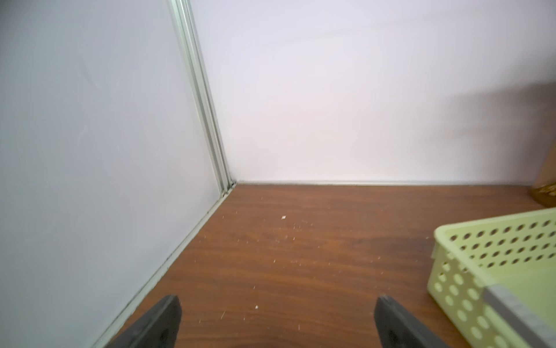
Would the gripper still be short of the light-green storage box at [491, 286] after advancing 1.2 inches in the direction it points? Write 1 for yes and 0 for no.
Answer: 1
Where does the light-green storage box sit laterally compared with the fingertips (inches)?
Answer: Right 6.8 inches
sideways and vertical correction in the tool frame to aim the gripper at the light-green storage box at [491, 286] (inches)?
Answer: Right 6.8 inches; down 2.0 inches
